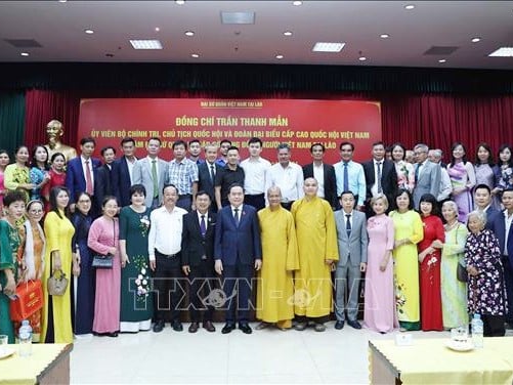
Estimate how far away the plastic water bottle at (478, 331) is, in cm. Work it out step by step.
Endpoints: (477, 313), (477, 348)
True size ≈ 18.2 cm
Size in pixels = 348 - 313 = 35 px
Focal length ≈ 470 px
Distance from the camera = focal length * true size / size in pixels = 470 * 18.2 / 35 = 244.4 cm
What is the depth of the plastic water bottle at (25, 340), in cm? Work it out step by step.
Endpoints: (25, 319), (25, 356)
True size ≈ 18.3 cm
Size in pixels = 356 - 319 = 37 px
Distance from the camera = focal length * true size / size in pixels = 470 * 18.3 / 37 = 232.5 cm
